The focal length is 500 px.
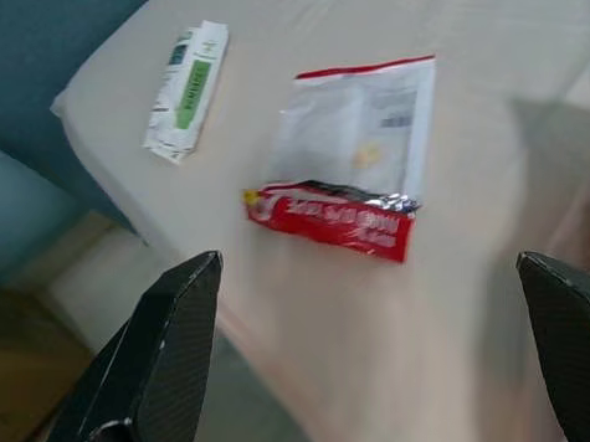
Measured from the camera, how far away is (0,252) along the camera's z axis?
84.7 centimetres

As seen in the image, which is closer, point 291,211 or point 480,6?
point 291,211

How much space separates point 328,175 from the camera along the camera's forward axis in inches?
15.30

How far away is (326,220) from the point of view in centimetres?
35.7

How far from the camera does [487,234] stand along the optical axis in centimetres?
33.8

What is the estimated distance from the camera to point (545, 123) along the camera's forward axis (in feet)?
1.208

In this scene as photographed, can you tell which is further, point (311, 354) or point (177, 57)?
point (177, 57)

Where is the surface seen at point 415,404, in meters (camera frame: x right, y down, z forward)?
(0.072, 0.110, 0.301)

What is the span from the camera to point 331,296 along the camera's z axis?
34.6 centimetres

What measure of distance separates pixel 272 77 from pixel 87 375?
41.2cm

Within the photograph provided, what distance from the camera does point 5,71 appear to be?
1.579ft

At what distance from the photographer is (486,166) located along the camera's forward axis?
0.362m

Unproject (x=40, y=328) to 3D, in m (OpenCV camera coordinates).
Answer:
(-0.418, 0.176, 0.861)

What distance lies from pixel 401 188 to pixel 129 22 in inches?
14.12

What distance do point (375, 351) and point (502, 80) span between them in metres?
0.243

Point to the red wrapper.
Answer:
(353, 160)

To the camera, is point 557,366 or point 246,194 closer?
point 557,366

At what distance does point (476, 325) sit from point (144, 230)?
276mm
